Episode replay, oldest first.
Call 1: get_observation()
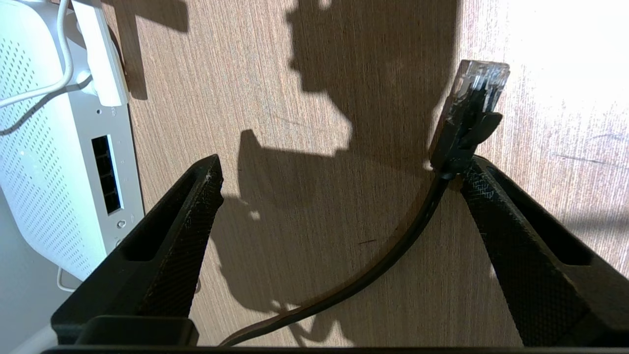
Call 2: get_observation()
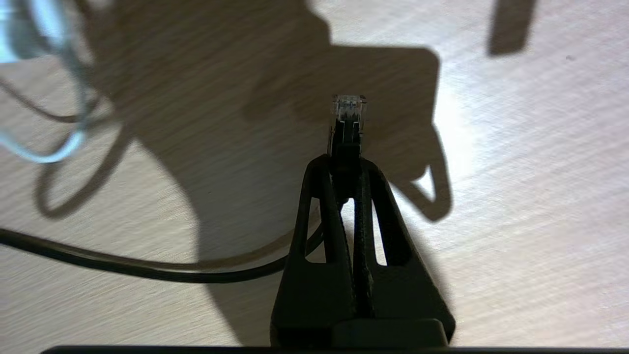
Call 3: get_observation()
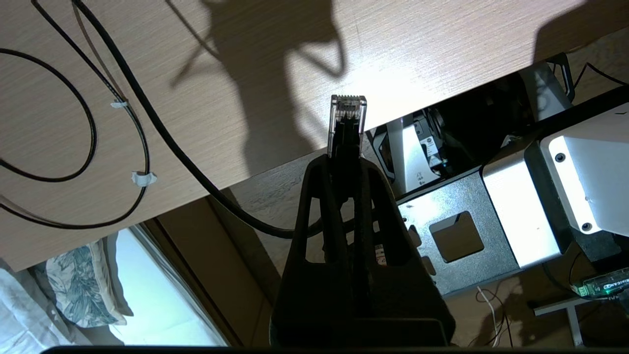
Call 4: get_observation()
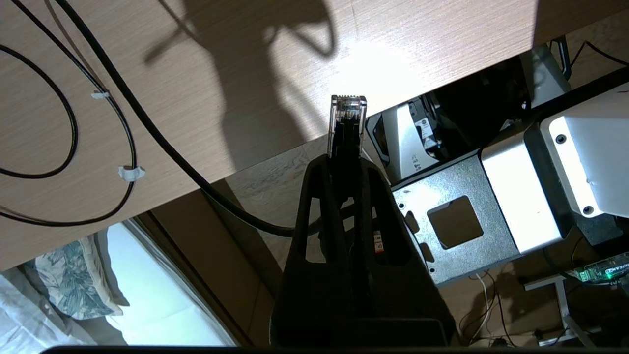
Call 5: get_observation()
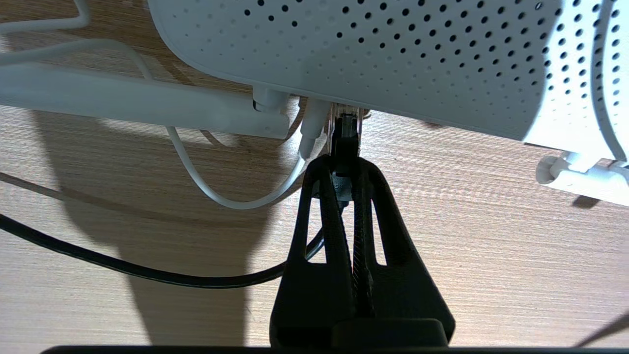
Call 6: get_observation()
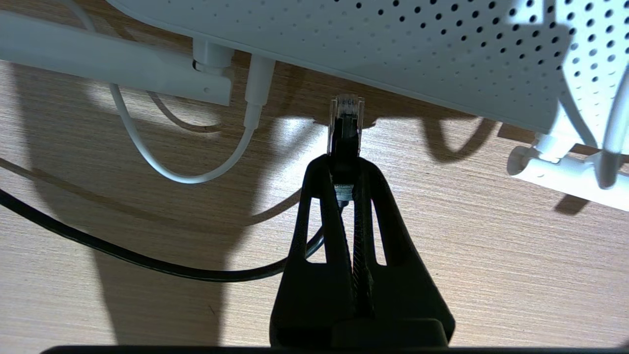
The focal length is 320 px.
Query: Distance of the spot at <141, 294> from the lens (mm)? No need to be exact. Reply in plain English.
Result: Around 205 millimeters.
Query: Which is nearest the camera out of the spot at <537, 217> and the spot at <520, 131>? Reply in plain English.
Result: The spot at <520, 131>.
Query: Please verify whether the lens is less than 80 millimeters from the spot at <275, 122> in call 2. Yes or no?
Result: No.
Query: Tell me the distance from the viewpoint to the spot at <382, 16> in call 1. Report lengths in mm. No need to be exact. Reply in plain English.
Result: Depth: 116 millimeters.
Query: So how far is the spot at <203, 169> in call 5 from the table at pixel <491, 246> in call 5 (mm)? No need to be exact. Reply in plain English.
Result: My estimate is 180 millimeters.
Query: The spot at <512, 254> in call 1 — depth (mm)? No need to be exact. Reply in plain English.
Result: Approximately 87 millimeters.
